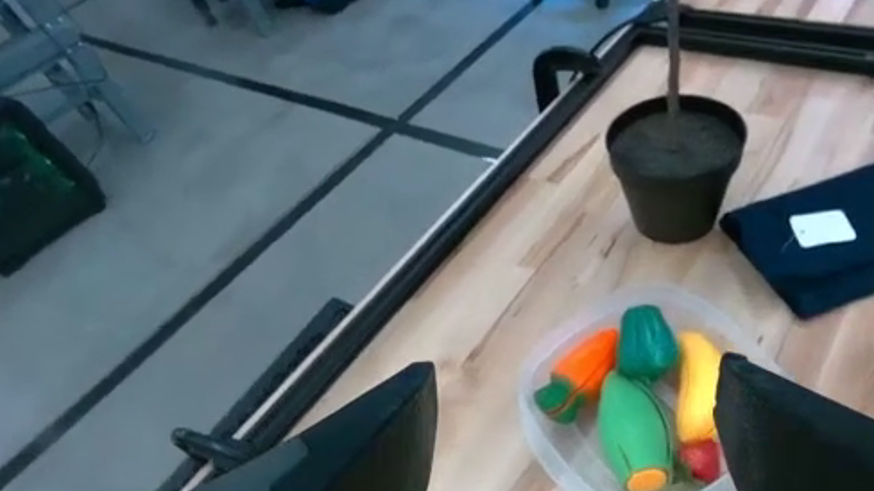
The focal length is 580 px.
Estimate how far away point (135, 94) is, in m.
2.994
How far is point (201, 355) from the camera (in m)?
1.724
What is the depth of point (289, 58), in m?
2.927
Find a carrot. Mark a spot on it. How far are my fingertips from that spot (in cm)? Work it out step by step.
Where the fingertips would meet: pixel (571, 385), depth ≈ 11.0 cm
Carrot: pixel (581, 368), depth ≈ 44.3 cm
Ahead = object depth - fingertip depth = 44.3 - 11.0 = 33.3 cm
Right of the fingertips ≈ 3.8 cm
Down from the fingertips ≈ 4.5 cm
Distance = √(ahead² + right² + down²) = √(33.3² + 3.8² + 4.5²) = 33.8 cm
